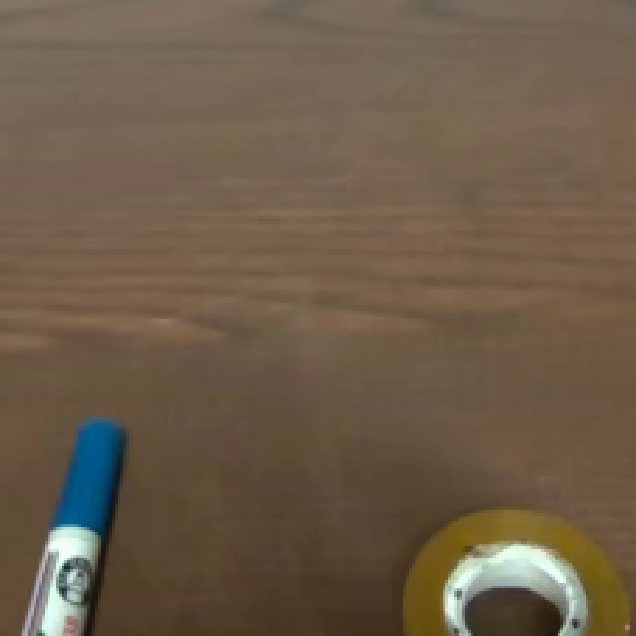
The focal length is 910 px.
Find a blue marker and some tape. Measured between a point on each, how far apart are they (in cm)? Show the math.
Blue marker: at (77, 516), depth ≈ 25.8 cm
Tape: at (500, 547), depth ≈ 23.9 cm
Offset across the image ≈ 11.7 cm
Depth offset = 25.8 - 23.9 = 1.9 cm
Straight-line distance = √(offset across the image² + depth offset²) = √(11.7² + 1.9²) = 11.9 cm
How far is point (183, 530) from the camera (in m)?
0.270
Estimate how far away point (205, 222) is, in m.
0.383
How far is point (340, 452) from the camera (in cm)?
28.9
